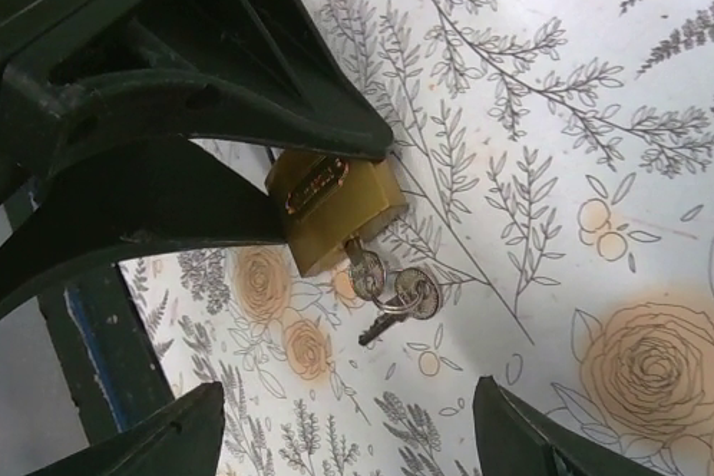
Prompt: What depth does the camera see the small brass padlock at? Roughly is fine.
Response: approximately 8 in

